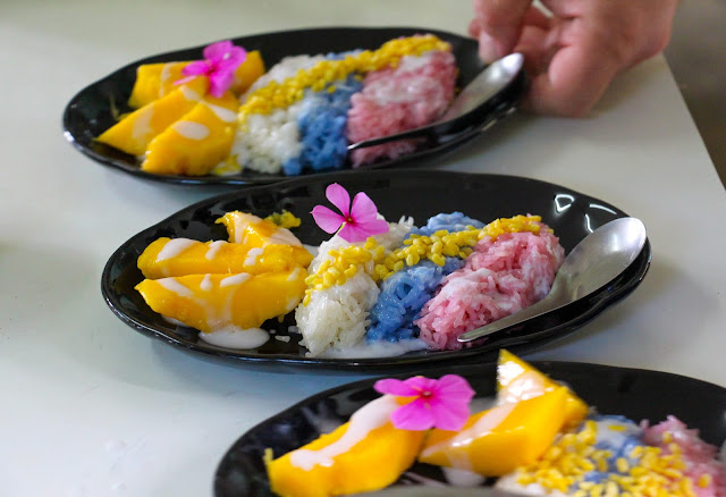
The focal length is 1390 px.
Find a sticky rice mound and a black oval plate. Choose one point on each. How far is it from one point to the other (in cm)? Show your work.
Sticky rice mound: pixel (491, 285), depth ≈ 59.8 cm
Black oval plate: pixel (391, 207), depth ≈ 67.5 cm
Gap in the image plane ≈ 5.5 cm
Depth gap = 67.5 - 59.8 = 7.7 cm
Total distance = √(gap in the image plane² + depth gap²) = √(5.5² + 7.7²) = 9.5 cm
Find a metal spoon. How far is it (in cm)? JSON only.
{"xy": [581, 272], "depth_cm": 61.3}
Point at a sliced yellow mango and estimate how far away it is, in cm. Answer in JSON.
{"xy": [217, 258], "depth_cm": 62.9}
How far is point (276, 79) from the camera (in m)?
0.78
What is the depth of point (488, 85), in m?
0.77
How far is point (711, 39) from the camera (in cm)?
95.1
